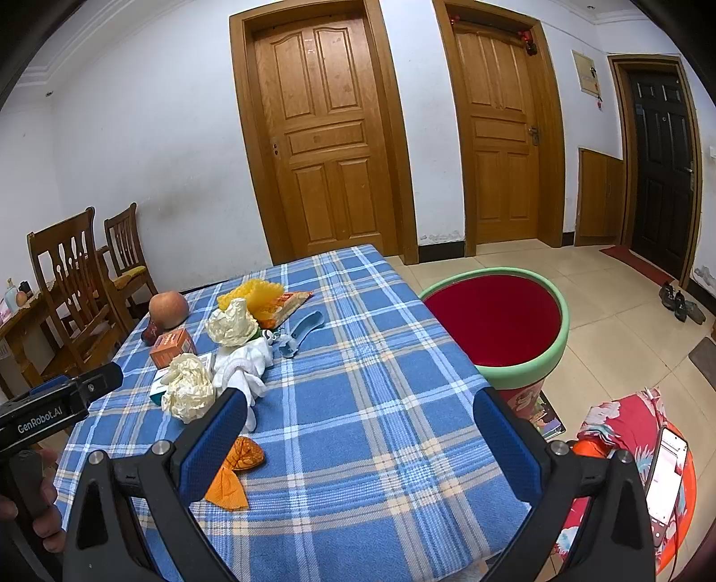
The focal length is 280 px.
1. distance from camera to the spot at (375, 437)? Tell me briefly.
The range from the camera to the spot at (375, 437) is 20.1 cm.
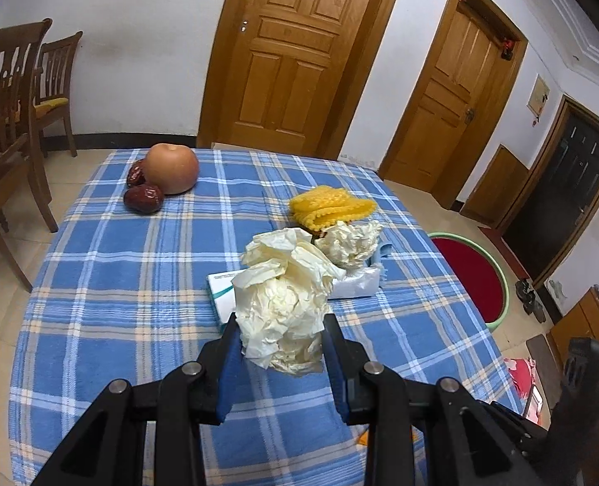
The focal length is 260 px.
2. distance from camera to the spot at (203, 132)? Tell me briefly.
The range from the camera to the spot at (203, 132) is 150.1 cm.
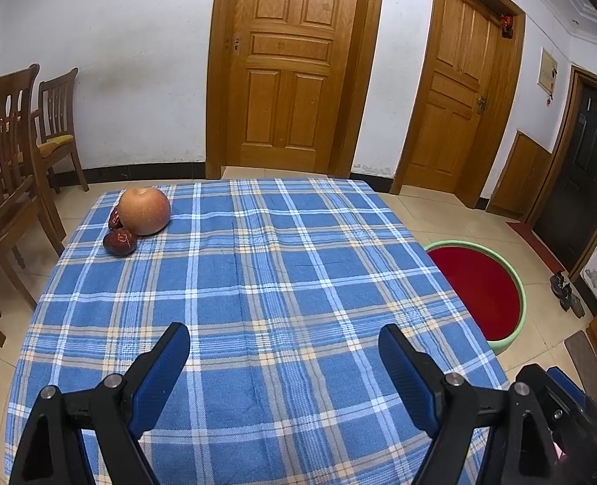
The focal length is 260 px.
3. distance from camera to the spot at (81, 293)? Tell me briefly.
The range from the camera to the spot at (81, 293) is 22.8 cm.
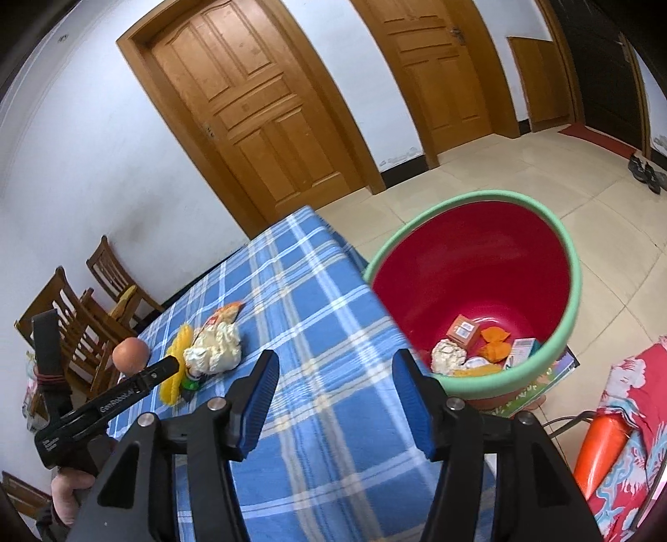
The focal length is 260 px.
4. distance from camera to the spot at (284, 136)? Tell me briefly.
The range from the camera to the spot at (284, 136) is 149.6 cm.
